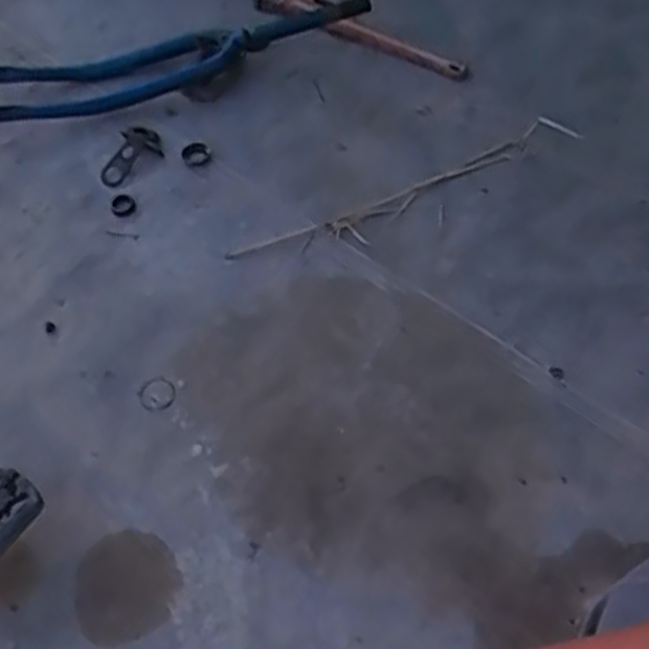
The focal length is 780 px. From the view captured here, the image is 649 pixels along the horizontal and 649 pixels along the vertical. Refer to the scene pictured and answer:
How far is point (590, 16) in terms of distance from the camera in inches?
47.77

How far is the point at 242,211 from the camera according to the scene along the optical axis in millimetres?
1055

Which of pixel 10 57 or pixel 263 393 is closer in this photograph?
pixel 263 393

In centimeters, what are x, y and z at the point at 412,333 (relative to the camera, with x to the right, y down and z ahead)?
(10.5, 1.1, 92.5)

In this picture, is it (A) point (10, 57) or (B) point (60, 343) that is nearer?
(B) point (60, 343)

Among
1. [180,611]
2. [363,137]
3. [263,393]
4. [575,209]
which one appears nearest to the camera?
[180,611]

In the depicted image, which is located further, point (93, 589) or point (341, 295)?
point (341, 295)

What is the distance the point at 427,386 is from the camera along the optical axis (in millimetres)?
878

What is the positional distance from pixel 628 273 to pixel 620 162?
18.6 centimetres

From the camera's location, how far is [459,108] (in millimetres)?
1165

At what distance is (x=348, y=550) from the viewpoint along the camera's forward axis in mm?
788

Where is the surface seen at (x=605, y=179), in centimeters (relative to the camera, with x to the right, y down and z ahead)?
(38.9, -20.1, 107.1)

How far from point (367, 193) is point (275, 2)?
0.428m

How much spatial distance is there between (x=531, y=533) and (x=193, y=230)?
0.567 metres

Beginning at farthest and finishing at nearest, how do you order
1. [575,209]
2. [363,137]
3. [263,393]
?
1. [363,137]
2. [575,209]
3. [263,393]

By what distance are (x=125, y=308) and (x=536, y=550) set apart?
0.554 m

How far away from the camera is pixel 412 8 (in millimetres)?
1376

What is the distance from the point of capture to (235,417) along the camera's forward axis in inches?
34.65

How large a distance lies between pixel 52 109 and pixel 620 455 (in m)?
0.910

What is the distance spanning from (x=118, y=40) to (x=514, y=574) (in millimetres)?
984

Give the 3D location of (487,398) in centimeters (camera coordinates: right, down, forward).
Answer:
(18.5, 8.4, 88.0)

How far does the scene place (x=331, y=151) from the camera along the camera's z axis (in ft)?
3.724

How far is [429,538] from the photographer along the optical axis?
2.620ft
